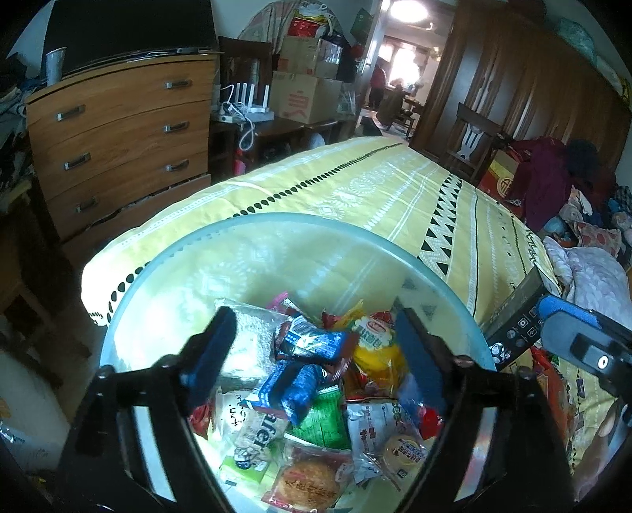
Input: Find the distance between the blue cookie packet near (294,389) and the camera. Write none for anything that's not in the picture.
Output: Close to 0.168m.
Input: The surface at (335,343): more than 0.084m from the lens or not? Write 1 for yes and 0 for no.
Output: 1
